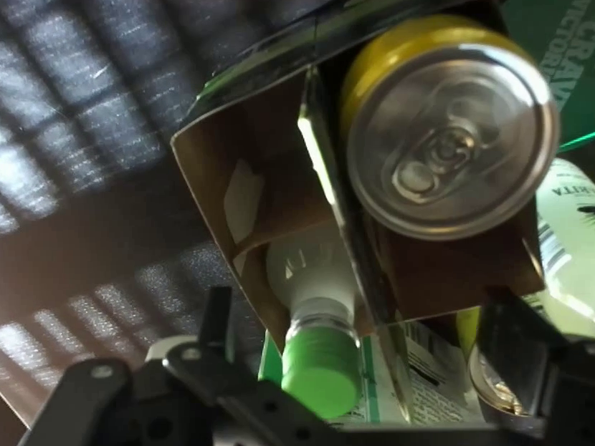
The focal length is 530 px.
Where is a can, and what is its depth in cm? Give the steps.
Pixel: (450, 130)
Edge pixels: (345, 143), (555, 108)
Size in the image = sqrt((555 - 345)^2 + (143 - 108)^2) = 213 px
Real size: about 5.2 cm
Depth = focal length * real size / size in the image = 530 * 5.2 / 213 = 12.9 cm
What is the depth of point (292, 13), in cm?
25.7
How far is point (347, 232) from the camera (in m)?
0.132
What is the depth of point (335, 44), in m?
0.167
